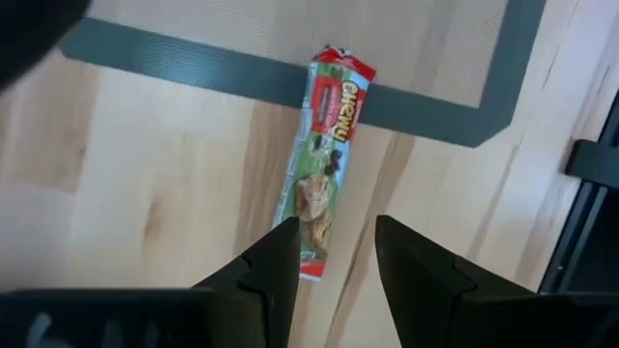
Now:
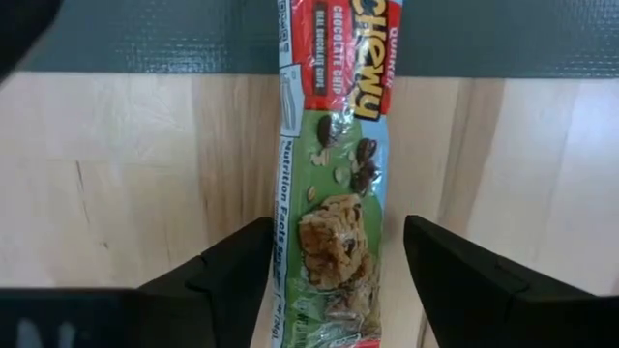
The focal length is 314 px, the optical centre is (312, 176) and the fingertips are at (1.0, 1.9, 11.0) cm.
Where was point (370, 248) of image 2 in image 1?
[329, 207]
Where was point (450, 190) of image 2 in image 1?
[379, 185]
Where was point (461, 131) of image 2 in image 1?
[389, 157]
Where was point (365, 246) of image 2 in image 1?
[326, 204]
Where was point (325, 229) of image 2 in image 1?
[308, 189]
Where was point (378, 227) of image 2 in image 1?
[335, 196]
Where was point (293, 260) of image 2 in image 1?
[289, 202]
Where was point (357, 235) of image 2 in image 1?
[323, 197]
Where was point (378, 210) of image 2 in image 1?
[336, 187]
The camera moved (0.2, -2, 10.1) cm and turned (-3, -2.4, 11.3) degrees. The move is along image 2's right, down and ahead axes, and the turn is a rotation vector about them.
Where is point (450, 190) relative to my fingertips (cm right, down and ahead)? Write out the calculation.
In image 1: (379, 185)
Lens distortion: small
Without the rotation = (379, 185) rotated by (3, 2.4, -11.3) degrees = (392, 154)
Shift in x = 392 − 450 = -58 px
Pixels from centre = 392 − 312 = 80 px
Depth = (focal length × move right − pixels from centre × move ahead) / shift = (314 × 0.2 − 80 × 10.1) / (-58) = (62.8 − 808) / (-58) = -745.2 / (-58) = 12.8 cm
Right of the camera = (x − centre x) × depth / focal length = (450 − 312) × 12.8 / 314 = 5.6 cm
Down from the camera = (y − centre y) × depth / focal length = (190 − 176) × 12.8 / 314 = 0.6 cm
Offset = (right, down, depth) − fingertips = (5.6, 0.6, 12.8) − (1.0, 1.9, 11.0) = (4.6, -1.3, 1.8) cm
Is that point where the fingertips would close? no
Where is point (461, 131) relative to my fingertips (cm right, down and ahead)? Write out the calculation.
In image 1: (389, 157)
Lens distortion: small
Without the rotation = (389, 157) rotated by (3, 2.4, -11.3) degrees = (397, 124)
Shift in x = 397 − 461 = -64 px
Pixels from centre = 397 − 312 = 85 px
Depth = (focal length × move right − pixels from centre × move ahead) / shift = (314 × 0.2 − 85 × 10.1) / (-64) = (62.8 − 858.5) / (-64) = -795.7 / (-64) = 12.4 cm
Right of the camera = (x − centre x) × depth / focal length = (461 − 312) × 12.4 / 314 = 5.9 cm
Down from the camera = (y − centre y) × depth / focal length = (131 − 176) × 12.4 / 314 = -1.8 cm
Offset = (right, down, depth) − fingertips = (5.9, -1.8, 12.4) − (1.0, 1.9, 11.0) = (4.9, -3.7, 1.4) cm
Is that point where the fingertips would close? no
